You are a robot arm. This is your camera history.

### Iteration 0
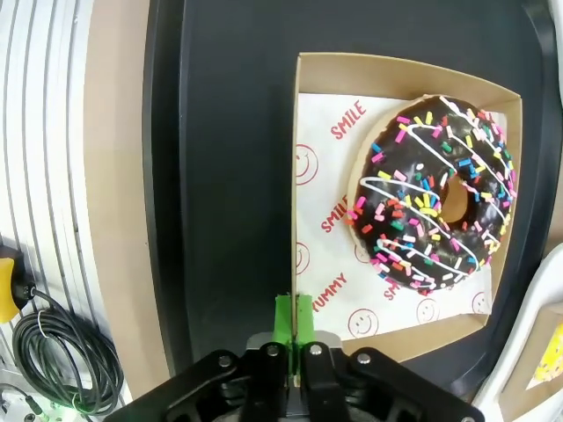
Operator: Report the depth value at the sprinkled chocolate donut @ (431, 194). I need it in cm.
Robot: 12.8 cm
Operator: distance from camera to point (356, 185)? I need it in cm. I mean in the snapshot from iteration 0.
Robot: 13.4 cm
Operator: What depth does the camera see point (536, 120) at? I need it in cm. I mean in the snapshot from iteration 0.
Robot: 14.7 cm

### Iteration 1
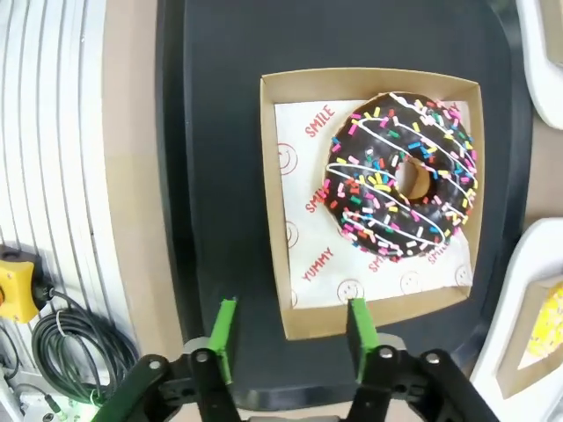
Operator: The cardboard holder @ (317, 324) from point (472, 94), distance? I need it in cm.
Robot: 16.4 cm
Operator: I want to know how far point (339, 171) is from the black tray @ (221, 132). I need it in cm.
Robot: 6.5 cm
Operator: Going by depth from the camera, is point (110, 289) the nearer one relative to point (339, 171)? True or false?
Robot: false
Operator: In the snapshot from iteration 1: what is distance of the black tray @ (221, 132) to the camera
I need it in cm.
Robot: 16.2 cm
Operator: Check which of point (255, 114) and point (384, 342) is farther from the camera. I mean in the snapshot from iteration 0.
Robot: point (384, 342)

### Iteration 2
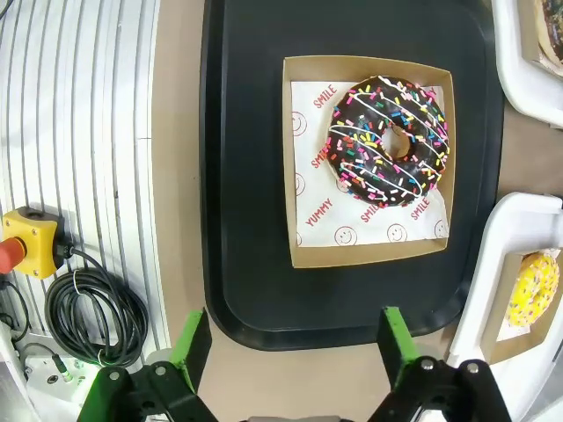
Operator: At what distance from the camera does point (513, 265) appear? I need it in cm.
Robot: 22.9 cm
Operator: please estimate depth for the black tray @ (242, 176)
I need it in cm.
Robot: 21.9 cm
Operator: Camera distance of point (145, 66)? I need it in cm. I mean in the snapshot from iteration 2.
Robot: 30.8 cm
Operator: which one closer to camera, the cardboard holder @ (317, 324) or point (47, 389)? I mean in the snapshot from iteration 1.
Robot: the cardboard holder @ (317, 324)
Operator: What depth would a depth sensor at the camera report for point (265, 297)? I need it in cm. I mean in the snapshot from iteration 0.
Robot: 16.1 cm
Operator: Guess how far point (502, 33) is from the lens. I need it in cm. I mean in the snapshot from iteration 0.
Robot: 12.7 cm
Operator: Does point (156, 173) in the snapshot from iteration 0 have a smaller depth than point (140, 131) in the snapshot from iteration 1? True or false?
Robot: true
